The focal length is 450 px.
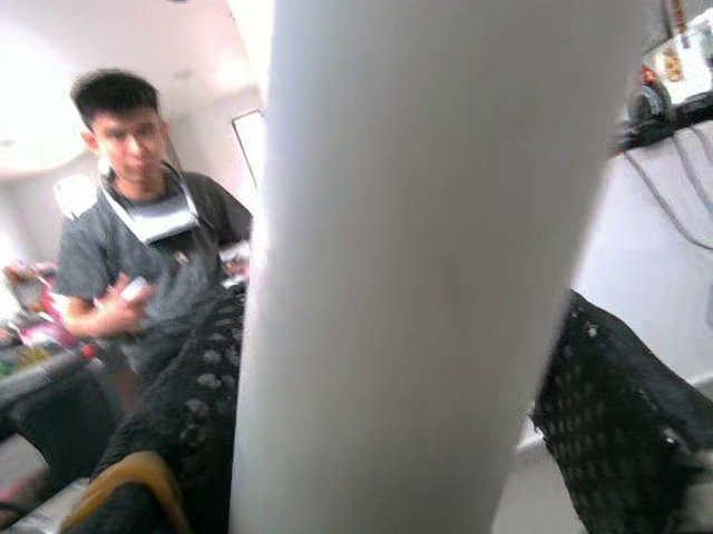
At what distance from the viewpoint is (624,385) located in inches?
2.42

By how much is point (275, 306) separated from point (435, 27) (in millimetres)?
35

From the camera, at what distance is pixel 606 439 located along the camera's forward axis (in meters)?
0.062

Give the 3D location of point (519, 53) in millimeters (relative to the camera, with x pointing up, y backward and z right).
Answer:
(20, -44, 16)

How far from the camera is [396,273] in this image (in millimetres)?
51

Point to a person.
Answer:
(146, 256)

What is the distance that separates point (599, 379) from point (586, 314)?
0.011 meters

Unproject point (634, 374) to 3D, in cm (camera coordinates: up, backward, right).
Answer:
(-1.5, -6.2, 3.8)

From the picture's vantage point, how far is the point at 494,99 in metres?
0.045

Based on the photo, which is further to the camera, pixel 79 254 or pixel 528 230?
pixel 79 254

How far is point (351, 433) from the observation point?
0.054 metres

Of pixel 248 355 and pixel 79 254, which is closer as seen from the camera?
pixel 248 355

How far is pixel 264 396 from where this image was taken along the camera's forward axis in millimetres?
56

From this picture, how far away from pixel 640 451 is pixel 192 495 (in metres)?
0.057

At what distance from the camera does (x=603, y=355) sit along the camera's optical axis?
2.57 inches

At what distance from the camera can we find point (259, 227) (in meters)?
0.057

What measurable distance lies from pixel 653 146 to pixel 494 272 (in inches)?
39.82

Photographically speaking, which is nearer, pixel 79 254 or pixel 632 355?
pixel 632 355
